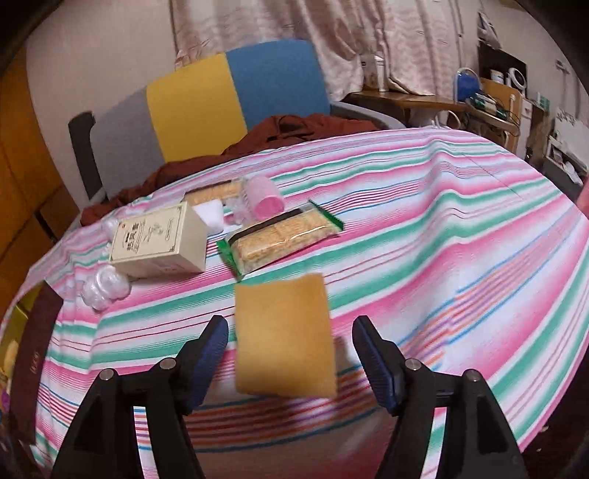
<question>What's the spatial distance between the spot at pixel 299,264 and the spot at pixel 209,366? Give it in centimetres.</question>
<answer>approximately 12.7 centimetres</answer>
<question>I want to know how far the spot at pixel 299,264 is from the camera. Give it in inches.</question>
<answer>approximately 7.7 inches</answer>
